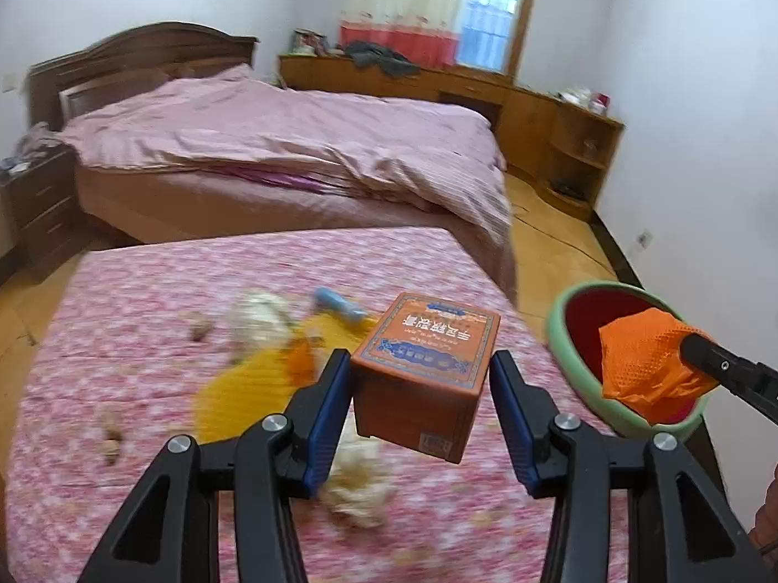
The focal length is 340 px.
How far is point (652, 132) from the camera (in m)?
1.567
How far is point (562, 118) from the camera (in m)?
2.359
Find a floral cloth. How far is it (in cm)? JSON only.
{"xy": [458, 549], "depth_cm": 16.7}
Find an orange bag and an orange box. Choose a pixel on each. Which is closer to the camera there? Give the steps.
Orange bag: pixel (646, 374), depth ≈ 17.5 cm
Orange box: pixel (421, 364), depth ≈ 10.8 cm
Comparison: 10.8 < 17.5
Closer: orange box
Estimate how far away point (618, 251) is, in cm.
181.0
